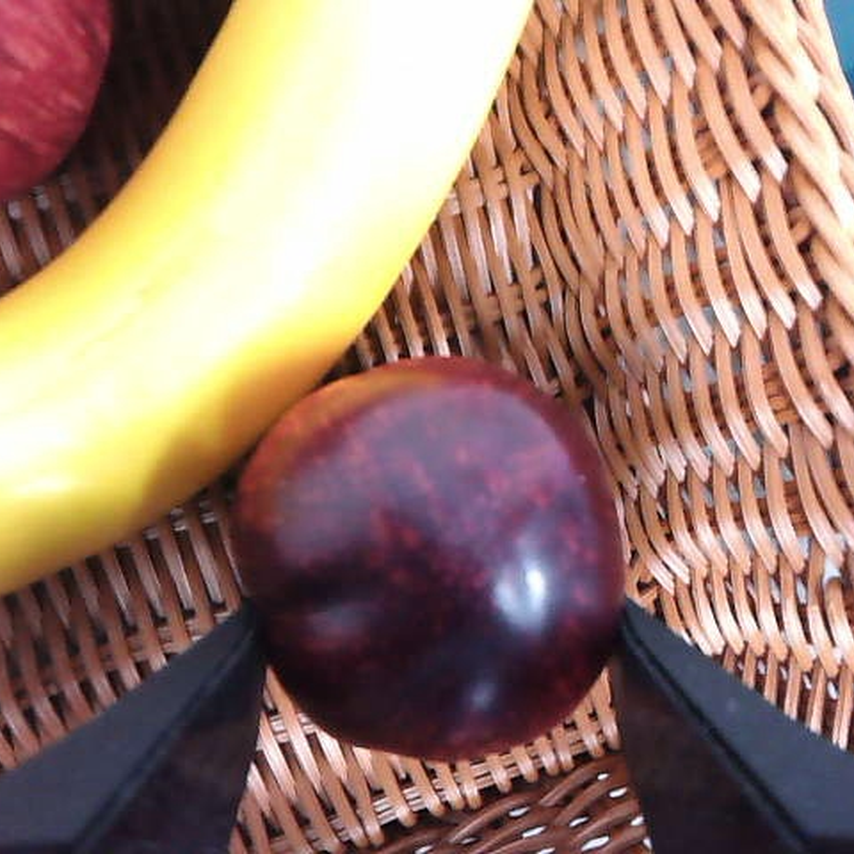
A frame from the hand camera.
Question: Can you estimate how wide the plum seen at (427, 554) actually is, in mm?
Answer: roughly 50 mm

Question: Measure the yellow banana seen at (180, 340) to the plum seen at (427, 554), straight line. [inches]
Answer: About 1.9 in apart.

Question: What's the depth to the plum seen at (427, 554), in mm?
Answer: 100 mm, roughly.

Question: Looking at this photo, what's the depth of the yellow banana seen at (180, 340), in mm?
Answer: The yellow banana seen at (180, 340) sits about 114 mm away.

